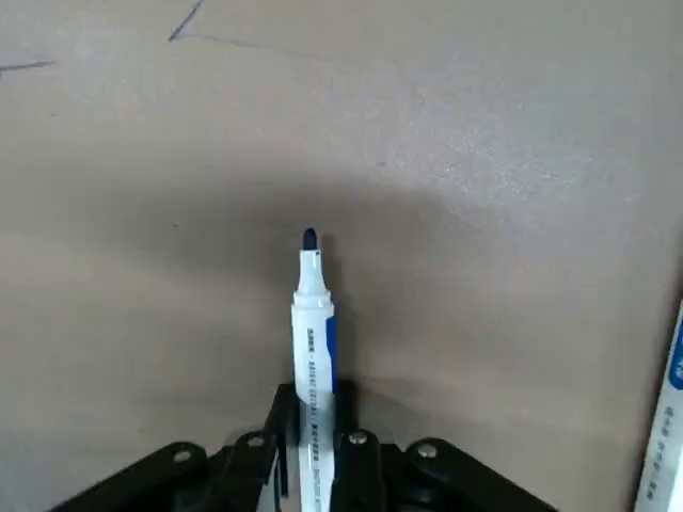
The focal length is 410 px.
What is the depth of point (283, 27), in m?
0.137
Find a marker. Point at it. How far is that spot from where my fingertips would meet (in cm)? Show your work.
Where the fingertips would meet: at (320, 402), depth ≈ 15.6 cm
Marker: at (314, 333), depth ≈ 13.4 cm
Ahead = object depth - fingertip depth = 13.4 - 15.6 = -2.2 cm
Right of the fingertips ≈ -0.1 cm
Down from the fingertips ≈ -3.0 cm
Distance = √(ahead² + right² + down²) = √((-2.2)² + (-0.1)² + (-3.0)²) = 3.7 cm
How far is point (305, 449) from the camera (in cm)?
14.0
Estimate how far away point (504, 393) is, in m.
0.148
